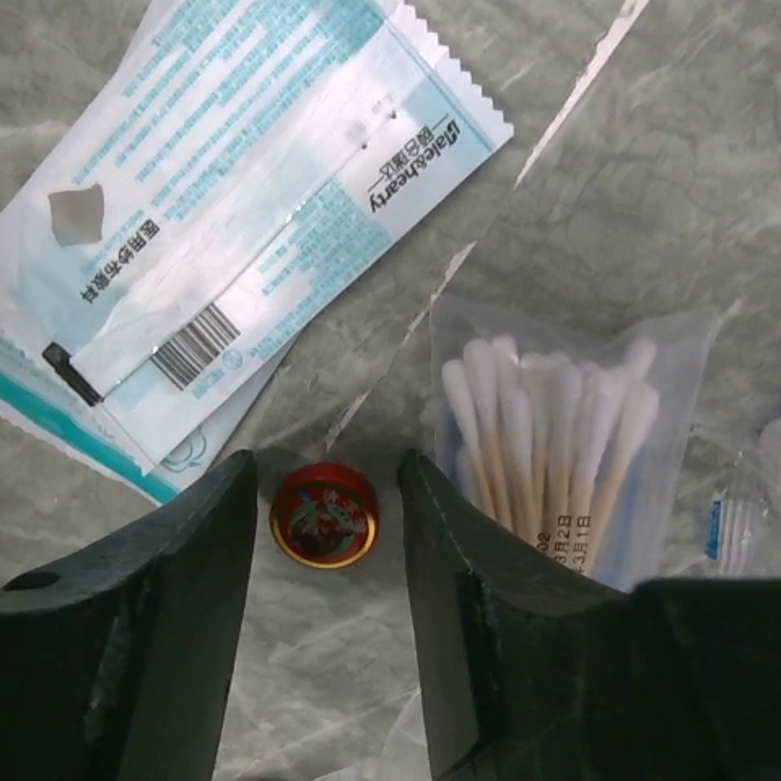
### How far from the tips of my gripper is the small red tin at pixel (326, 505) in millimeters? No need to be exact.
9

